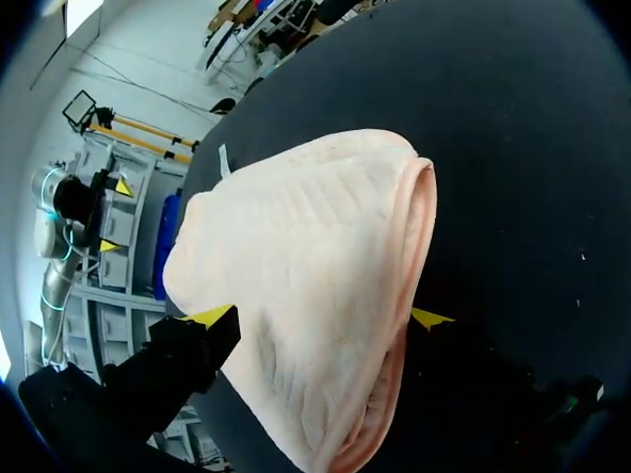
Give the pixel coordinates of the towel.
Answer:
[306,300]

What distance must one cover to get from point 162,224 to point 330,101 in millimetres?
1828

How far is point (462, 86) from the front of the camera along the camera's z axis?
9.4 centimetres

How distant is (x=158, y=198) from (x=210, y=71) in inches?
55.77

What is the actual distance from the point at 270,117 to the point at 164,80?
235.6 centimetres

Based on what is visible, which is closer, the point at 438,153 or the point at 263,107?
the point at 438,153

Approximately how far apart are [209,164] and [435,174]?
46.2 centimetres

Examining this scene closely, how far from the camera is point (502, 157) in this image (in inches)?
2.99

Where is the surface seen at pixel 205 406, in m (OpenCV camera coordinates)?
(-0.208, 0.317, 0.291)

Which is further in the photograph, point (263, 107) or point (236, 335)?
point (263, 107)

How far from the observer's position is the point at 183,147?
172.4 centimetres

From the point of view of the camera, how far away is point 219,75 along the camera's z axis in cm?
180.1

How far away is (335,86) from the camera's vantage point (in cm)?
18.5

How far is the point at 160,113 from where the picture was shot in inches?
60.32

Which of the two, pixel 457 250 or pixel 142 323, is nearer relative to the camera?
pixel 457 250

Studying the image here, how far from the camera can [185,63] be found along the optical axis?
155.3 cm

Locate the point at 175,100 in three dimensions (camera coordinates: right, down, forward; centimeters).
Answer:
(-140.3, -133.8, 160.1)

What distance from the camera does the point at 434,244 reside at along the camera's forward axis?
0.100 m
